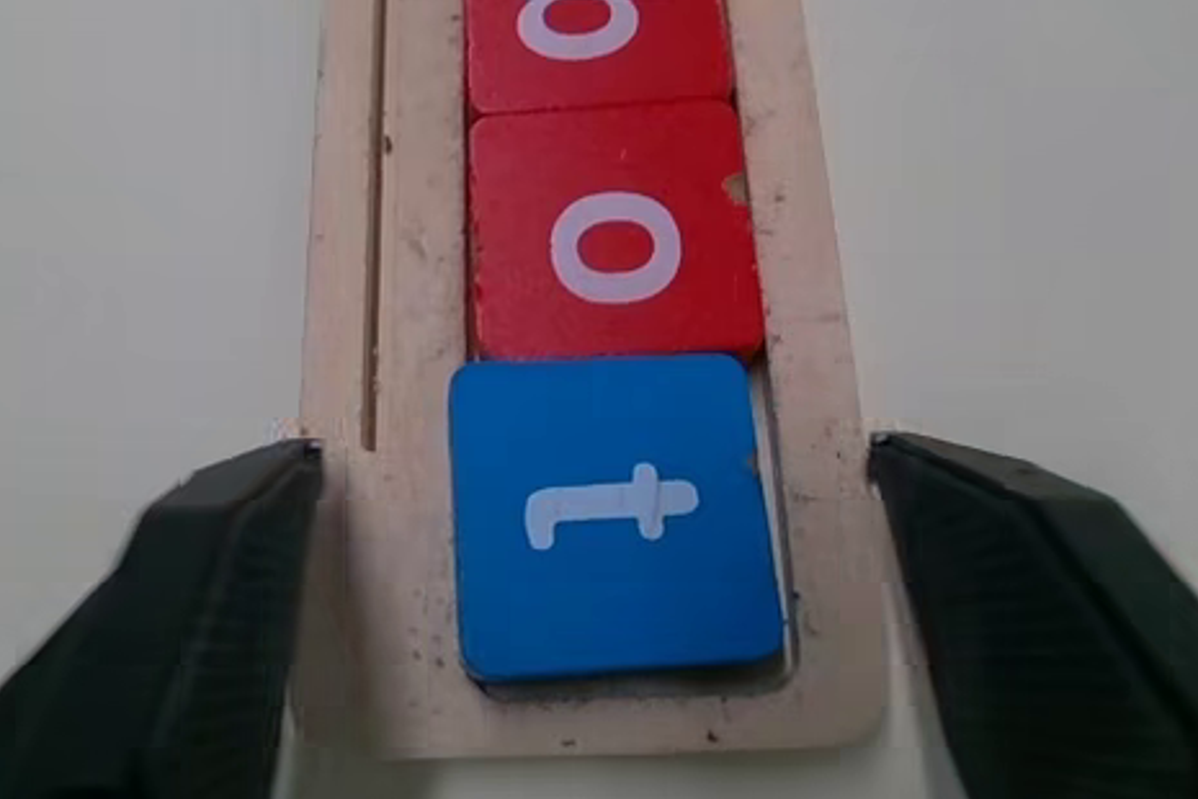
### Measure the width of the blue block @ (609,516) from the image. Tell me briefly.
1.1 in wide.

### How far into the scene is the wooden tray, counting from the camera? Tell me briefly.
Somewhere near 3.9 in.

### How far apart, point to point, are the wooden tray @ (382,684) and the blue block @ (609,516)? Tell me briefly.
My estimate is 1.1 in.

